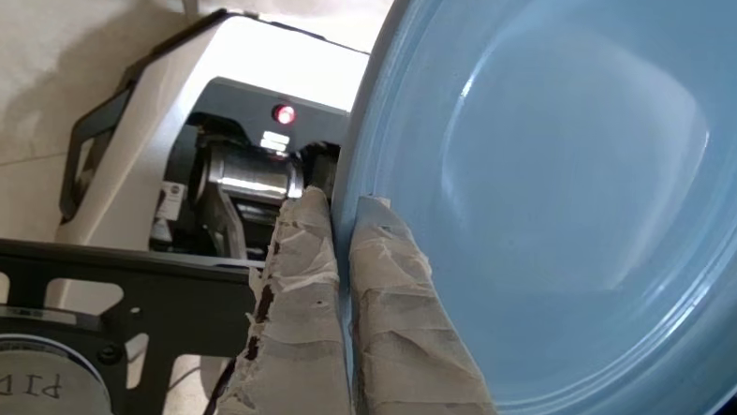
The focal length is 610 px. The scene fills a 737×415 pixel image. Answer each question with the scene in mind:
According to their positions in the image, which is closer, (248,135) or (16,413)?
(16,413)

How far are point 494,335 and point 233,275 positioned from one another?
14.6 cm

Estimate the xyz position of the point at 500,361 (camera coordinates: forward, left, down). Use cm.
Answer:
(20.2, -4.2, 5.0)

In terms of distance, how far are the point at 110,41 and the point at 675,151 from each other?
0.995m

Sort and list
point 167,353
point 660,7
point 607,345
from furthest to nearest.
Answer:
point 167,353, point 607,345, point 660,7

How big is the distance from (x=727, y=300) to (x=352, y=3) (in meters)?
0.669

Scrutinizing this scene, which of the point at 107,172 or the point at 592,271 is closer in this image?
the point at 592,271

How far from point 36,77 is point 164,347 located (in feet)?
2.858

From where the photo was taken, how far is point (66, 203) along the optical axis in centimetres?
87.9

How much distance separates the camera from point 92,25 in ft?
3.224

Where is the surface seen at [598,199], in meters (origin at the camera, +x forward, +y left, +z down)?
(0.201, -0.071, -0.002)

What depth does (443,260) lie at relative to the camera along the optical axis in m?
0.182

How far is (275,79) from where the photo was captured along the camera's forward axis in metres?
0.920

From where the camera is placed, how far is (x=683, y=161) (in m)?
0.210

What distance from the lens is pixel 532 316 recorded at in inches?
8.07

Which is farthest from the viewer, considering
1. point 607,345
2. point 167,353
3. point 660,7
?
point 167,353

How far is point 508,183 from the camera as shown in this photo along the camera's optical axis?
0.606 ft

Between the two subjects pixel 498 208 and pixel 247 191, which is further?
pixel 247 191

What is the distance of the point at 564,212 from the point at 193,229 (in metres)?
0.851

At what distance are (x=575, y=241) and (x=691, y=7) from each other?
7.2 centimetres

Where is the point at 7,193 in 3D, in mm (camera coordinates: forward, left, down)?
(1015, 643, -28)

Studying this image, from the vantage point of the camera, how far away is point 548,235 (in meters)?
0.198

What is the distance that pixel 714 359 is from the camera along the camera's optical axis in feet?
0.732
